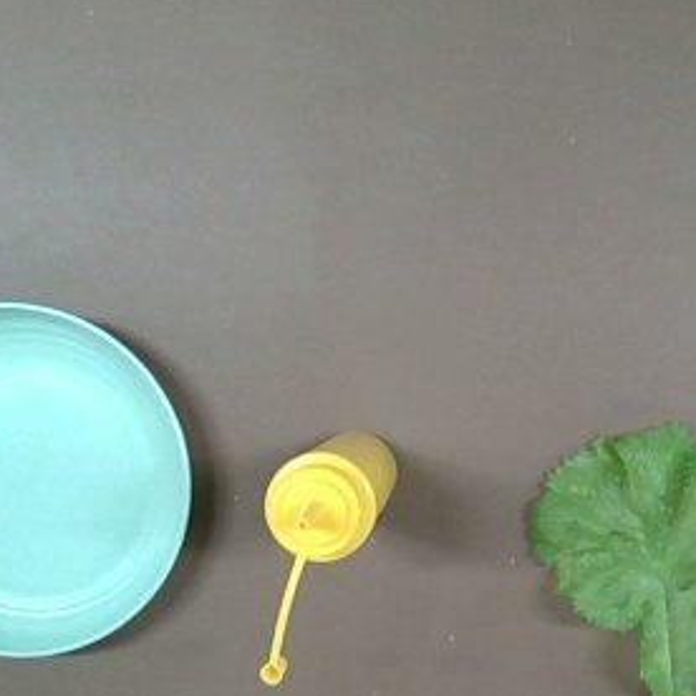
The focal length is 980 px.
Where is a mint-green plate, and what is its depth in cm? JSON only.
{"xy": [16, 480], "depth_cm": 55.8}
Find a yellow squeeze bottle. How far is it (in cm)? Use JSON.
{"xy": [324, 493], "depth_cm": 40.6}
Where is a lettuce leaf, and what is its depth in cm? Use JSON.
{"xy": [644, 535], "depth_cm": 55.0}
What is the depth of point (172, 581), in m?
0.567
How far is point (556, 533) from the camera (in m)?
0.555
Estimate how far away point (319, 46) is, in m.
0.536
